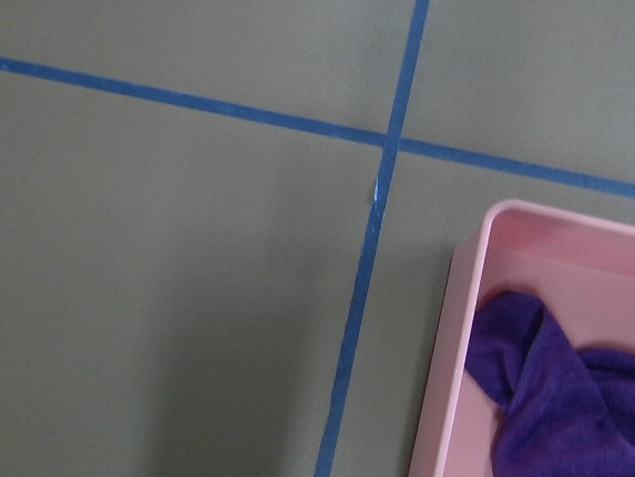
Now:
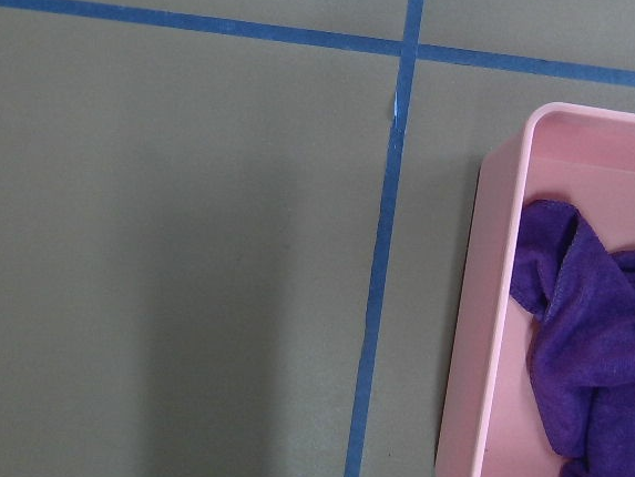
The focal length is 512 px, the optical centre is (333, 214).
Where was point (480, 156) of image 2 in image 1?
[452, 245]
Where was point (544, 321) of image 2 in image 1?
[509, 412]
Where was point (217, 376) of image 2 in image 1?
[178, 444]
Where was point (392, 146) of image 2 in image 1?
[370, 229]
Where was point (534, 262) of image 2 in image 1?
[500, 351]
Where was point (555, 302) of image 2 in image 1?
[520, 394]
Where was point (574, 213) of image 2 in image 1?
[540, 307]
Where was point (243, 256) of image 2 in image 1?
[218, 323]
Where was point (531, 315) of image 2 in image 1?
[496, 405]
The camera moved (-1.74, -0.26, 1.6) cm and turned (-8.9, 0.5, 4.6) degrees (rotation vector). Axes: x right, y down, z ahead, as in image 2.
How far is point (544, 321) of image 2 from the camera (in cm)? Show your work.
Match in image 1: (509, 412)
Lens distortion: small
With the camera's turn undone = (509, 412) rotated by (8.9, -0.5, -4.6) degrees = (508, 311)
Disparity in x = 508 - 544 = -36 px
Pixels from centre = 508 - 333 = 175 px
Depth = (focal length * move right - pixels from centre * move ahead) / disparity = (512 * (-1.74) - 175 * 1.6) / (-36) = (-890.88 - 280) / (-36) = -1170.88 / (-36) = 32.5 cm
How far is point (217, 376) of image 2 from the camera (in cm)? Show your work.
Match in image 1: (178, 444)
Lens distortion: small
With the camera's turn undone = (178, 444) rotated by (8.9, -0.5, -4.6) degrees = (197, 365)
Disparity in x = 197 - 217 = -20 px
Pixels from centre = 197 - 333 = -136 px
Depth = (focal length * move right - pixels from centre * move ahead) / disparity = (512 * (-1.74) - (-136) * 1.6) / (-20) = (-890.88 - (-217.6)) / (-20) = -673.28 / (-20) = 33.7 cm
